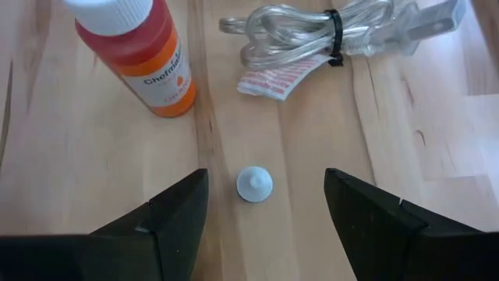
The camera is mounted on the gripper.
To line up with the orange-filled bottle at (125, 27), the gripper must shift left.
